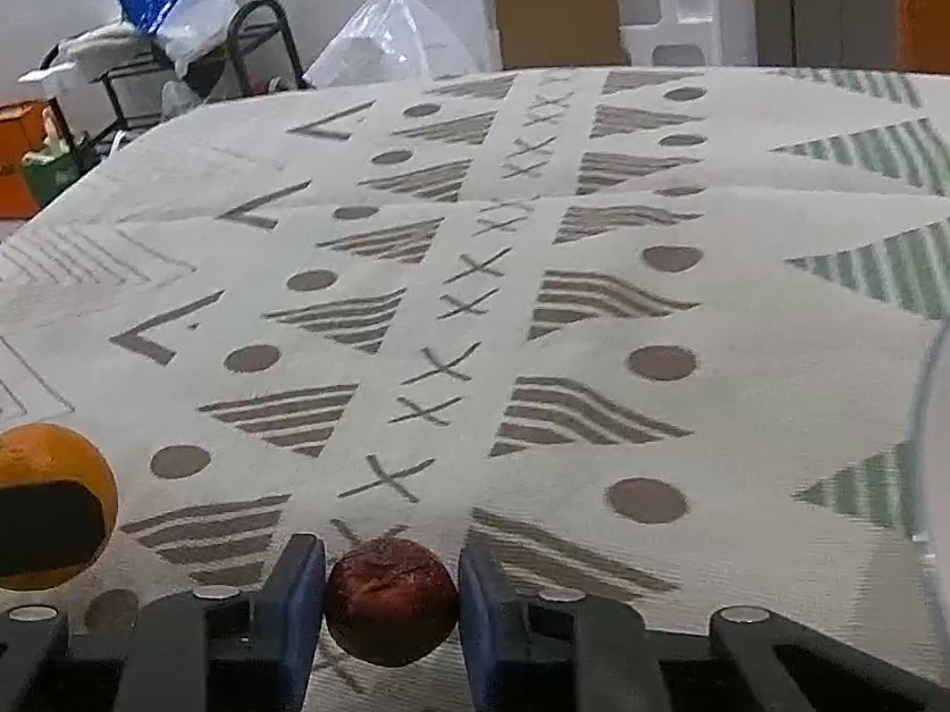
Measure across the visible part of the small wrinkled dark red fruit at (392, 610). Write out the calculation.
Real size ≈ 2.0 cm
Edge pixels: (392, 536), (392, 668)
Apparent size = 668 - 536 = 132 px
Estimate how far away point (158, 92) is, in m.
1.854
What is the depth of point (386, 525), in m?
0.196
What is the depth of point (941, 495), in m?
0.129
